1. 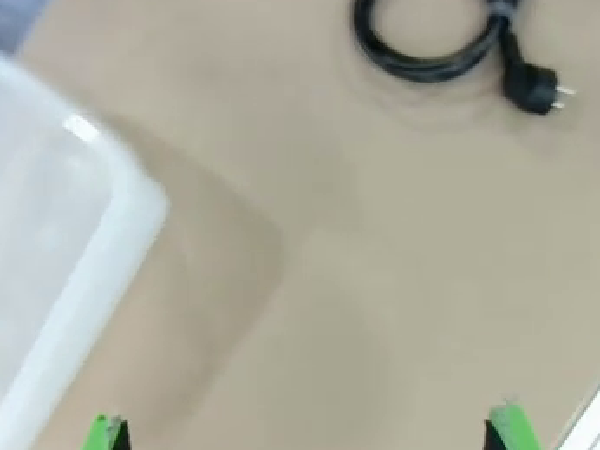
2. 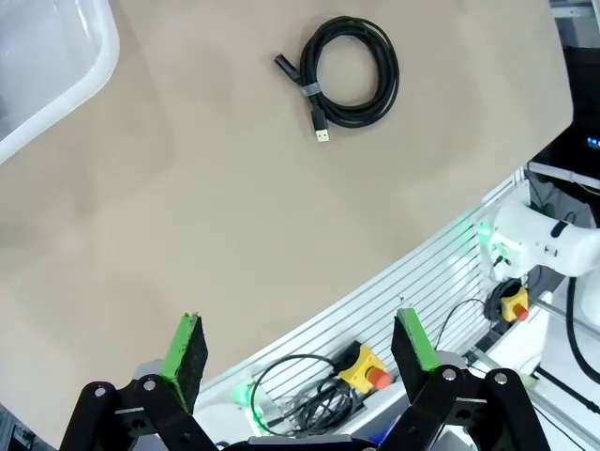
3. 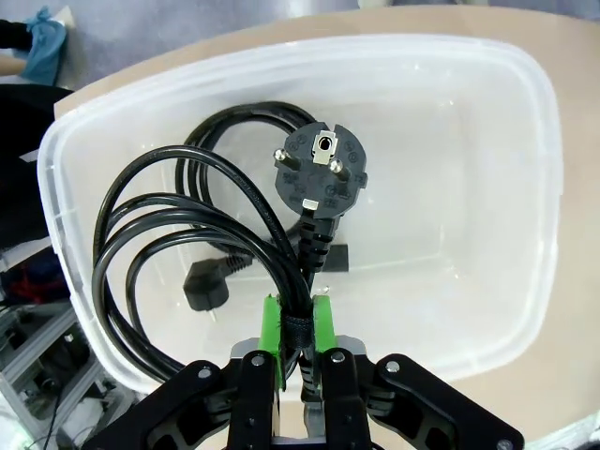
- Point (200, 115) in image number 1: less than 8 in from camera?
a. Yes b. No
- b
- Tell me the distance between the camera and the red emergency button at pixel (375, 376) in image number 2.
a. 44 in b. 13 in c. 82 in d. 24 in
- d
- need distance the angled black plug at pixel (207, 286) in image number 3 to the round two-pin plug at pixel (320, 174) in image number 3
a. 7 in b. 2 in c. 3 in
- a
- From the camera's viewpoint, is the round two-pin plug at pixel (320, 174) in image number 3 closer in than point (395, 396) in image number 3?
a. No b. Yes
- a
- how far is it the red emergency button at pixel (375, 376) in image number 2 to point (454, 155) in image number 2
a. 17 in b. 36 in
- a
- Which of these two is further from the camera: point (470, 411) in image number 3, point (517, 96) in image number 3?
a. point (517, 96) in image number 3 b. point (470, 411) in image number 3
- a
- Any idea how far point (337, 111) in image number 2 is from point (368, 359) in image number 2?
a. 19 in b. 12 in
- a
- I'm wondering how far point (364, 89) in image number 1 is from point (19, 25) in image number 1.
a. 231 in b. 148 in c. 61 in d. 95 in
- c
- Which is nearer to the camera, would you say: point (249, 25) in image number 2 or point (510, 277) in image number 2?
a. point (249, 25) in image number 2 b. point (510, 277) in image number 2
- a
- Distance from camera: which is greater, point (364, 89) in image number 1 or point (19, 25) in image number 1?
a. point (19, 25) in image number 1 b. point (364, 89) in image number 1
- a
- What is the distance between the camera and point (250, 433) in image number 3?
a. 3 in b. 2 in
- a
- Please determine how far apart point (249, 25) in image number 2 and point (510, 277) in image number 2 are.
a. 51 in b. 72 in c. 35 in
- c
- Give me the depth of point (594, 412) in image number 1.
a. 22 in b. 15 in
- a
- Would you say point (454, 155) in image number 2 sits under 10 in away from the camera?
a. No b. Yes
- a
